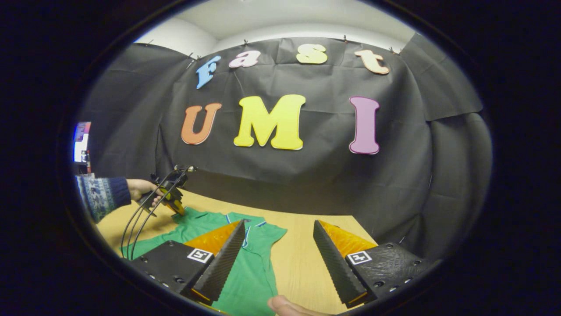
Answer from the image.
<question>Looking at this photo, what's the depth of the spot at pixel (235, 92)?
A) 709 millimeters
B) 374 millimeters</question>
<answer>A</answer>
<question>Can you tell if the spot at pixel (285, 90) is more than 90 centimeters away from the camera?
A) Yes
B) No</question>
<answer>B</answer>
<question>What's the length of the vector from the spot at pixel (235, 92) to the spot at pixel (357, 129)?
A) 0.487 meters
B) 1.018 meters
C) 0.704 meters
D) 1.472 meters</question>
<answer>C</answer>
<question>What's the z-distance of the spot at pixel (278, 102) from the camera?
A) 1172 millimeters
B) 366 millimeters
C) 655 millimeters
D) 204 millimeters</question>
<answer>C</answer>
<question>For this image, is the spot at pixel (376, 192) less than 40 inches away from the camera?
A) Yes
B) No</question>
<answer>A</answer>
